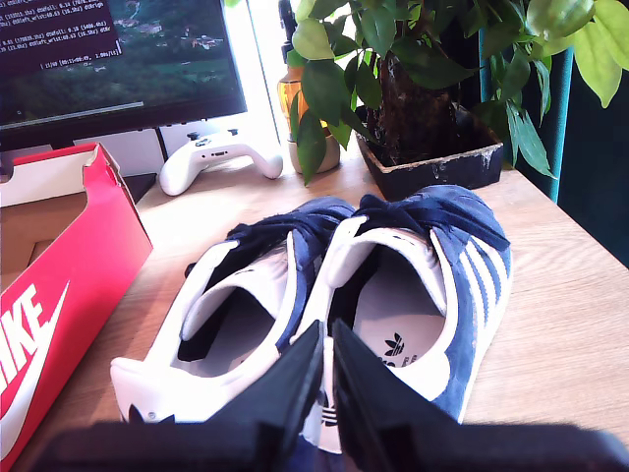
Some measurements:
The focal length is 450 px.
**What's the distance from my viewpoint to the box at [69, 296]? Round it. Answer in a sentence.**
The box at [69, 296] sits about 0.32 meters away.

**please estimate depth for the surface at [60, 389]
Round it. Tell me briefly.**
Estimated at 0.30 meters.

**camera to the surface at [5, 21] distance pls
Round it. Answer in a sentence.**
I'd say 0.40 meters.

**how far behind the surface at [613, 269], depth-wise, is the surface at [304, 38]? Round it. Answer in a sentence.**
Depth difference is 0.08 meters.

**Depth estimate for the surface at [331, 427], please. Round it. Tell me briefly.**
Close to 0.19 meters.

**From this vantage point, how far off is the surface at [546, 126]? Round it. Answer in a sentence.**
The surface at [546, 126] sits about 0.53 meters away.

